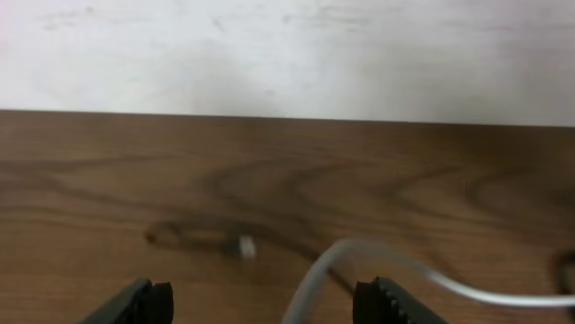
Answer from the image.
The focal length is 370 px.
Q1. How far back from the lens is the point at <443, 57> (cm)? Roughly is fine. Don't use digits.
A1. forty centimetres

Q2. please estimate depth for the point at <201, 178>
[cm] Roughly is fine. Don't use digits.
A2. forty-two centimetres

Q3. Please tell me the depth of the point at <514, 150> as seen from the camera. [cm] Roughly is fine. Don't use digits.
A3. forty-seven centimetres

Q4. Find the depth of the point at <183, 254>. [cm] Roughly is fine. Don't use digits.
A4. thirty-seven centimetres

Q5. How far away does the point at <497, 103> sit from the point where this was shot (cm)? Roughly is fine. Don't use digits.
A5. forty-six centimetres

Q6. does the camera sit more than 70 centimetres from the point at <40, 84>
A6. no

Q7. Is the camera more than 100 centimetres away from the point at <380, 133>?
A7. no

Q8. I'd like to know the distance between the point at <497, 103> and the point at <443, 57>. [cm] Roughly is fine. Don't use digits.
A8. eleven centimetres

